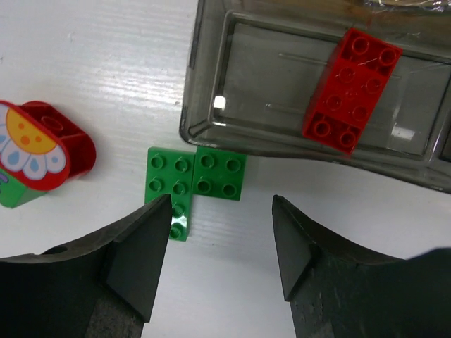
What would you say the width of the small green brick located at (218, 177) is?
A. 16 mm B. 31 mm
-> B
